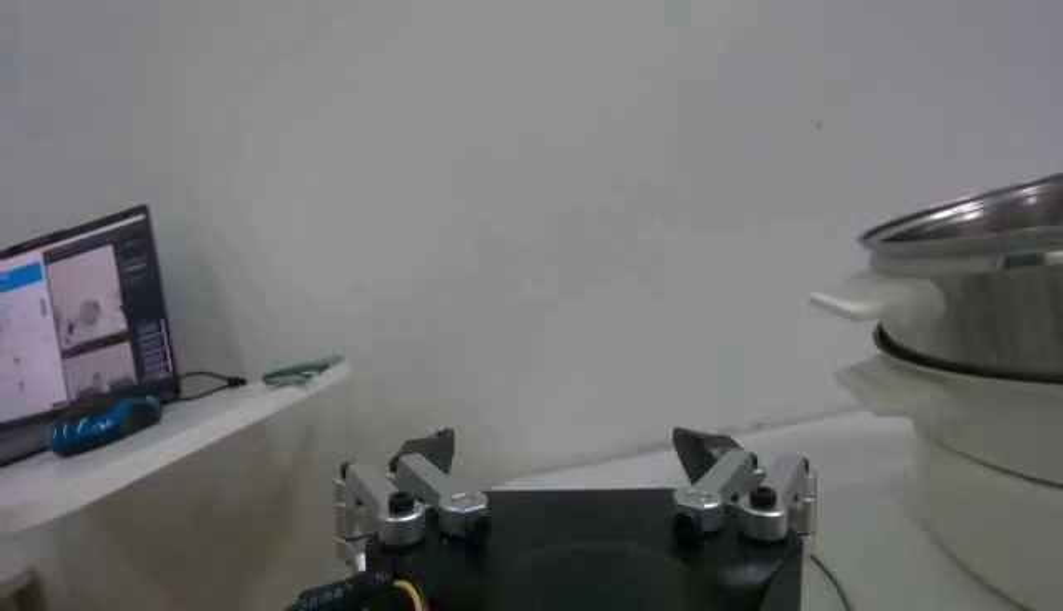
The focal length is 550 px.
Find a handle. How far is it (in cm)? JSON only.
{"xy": [894, 299], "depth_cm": 30.0}
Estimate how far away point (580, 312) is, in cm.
67.1
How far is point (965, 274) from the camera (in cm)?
27.0
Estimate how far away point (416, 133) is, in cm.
68.2
